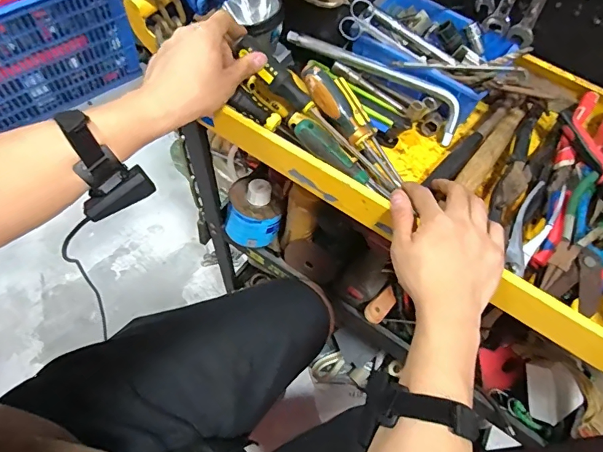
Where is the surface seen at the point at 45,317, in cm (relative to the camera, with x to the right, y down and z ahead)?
(-67.7, 24.1, 116.7)

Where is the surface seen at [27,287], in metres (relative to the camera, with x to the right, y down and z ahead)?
(-0.744, 0.168, 1.200)

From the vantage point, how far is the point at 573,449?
23.75 inches

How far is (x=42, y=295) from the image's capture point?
47.24 inches

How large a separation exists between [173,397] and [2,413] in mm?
168

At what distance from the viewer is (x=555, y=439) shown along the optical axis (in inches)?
26.00

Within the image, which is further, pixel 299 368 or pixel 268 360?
pixel 299 368

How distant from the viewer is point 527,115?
1.867 feet

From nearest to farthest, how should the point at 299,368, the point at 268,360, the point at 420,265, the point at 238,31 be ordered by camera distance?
1. the point at 420,265
2. the point at 238,31
3. the point at 268,360
4. the point at 299,368

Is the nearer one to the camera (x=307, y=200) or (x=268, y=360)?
(x=268, y=360)

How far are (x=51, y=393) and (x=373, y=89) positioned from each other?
1.735ft

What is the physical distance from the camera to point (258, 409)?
0.559 m

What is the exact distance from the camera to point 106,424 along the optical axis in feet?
1.509

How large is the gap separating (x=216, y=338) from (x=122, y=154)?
25.2 centimetres

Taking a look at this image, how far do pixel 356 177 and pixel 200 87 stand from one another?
0.606 ft

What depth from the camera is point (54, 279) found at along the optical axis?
3.979 ft

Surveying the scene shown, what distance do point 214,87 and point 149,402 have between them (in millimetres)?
350

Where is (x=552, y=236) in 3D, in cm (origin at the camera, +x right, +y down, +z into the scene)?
(27.9, 1.1, 48.0)

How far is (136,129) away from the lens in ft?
1.346

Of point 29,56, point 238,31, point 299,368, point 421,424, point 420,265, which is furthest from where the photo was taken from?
point 29,56

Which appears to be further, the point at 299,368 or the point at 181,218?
the point at 181,218

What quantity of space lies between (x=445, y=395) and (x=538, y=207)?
29.5cm

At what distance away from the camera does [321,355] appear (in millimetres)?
1015
